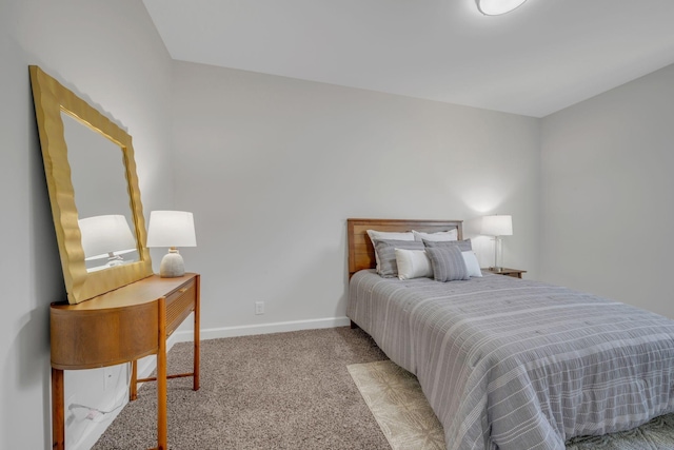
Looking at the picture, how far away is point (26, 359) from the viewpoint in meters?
0.94

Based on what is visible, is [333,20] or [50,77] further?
[333,20]

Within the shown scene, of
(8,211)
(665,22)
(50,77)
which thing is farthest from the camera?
(665,22)

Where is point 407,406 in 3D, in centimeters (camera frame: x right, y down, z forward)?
(42, 110, 163)

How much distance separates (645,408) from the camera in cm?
129

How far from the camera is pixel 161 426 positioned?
116cm

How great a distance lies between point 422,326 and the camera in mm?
1613

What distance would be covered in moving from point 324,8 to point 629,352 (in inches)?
106

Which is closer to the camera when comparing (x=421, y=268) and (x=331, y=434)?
(x=331, y=434)

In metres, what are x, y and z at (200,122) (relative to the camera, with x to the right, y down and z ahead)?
(-1.31, -0.98, 2.57)

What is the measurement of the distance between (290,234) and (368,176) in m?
1.10

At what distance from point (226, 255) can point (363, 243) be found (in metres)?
1.42

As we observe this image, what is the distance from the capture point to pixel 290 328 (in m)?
2.77

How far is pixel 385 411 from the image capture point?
1581 millimetres

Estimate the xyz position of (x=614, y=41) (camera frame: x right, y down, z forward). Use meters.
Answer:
(2.32, -1.53, 2.24)

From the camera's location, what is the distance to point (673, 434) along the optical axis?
1.36 metres

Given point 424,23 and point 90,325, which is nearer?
point 90,325

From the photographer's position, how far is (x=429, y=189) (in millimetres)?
3318

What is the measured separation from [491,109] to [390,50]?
197 cm

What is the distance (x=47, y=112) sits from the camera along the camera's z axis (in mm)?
1022

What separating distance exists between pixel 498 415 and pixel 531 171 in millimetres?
3739

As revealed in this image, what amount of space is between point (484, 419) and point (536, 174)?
3.82m

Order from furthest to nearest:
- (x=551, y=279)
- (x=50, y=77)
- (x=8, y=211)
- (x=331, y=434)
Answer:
1. (x=551, y=279)
2. (x=331, y=434)
3. (x=50, y=77)
4. (x=8, y=211)
